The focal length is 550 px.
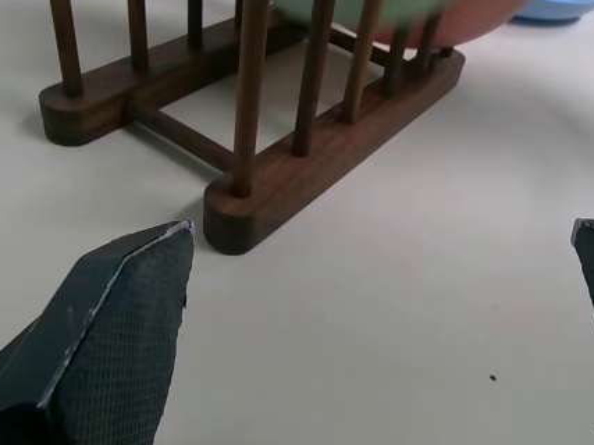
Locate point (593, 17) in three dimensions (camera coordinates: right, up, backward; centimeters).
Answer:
(27.2, 18.9, -47.6)

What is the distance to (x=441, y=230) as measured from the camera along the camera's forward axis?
0.779 ft

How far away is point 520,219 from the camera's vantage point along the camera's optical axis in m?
0.250

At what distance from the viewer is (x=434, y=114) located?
310 millimetres

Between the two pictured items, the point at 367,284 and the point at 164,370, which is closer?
the point at 164,370

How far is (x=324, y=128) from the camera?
9.89 inches

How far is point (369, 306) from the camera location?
0.201m

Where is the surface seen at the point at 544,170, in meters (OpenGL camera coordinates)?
(0.131, 0.028, -0.282)

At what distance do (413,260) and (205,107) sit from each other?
0.137 m

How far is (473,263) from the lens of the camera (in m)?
0.224

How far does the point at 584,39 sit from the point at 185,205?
1.244 ft

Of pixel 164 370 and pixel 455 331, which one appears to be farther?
pixel 455 331

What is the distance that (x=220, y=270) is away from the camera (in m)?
0.206

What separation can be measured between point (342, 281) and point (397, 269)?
2.4cm

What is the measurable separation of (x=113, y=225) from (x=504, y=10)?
22.4 centimetres

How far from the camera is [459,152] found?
28.4 cm

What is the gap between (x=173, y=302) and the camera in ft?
0.307

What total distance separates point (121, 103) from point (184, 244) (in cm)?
17.9

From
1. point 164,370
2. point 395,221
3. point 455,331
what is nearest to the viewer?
point 164,370

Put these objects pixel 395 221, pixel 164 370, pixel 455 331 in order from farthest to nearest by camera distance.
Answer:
1. pixel 395 221
2. pixel 455 331
3. pixel 164 370

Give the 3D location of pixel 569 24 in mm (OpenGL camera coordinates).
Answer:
(237, 173, -452)

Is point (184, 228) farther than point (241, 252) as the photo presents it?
No

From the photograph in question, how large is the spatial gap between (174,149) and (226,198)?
61 mm
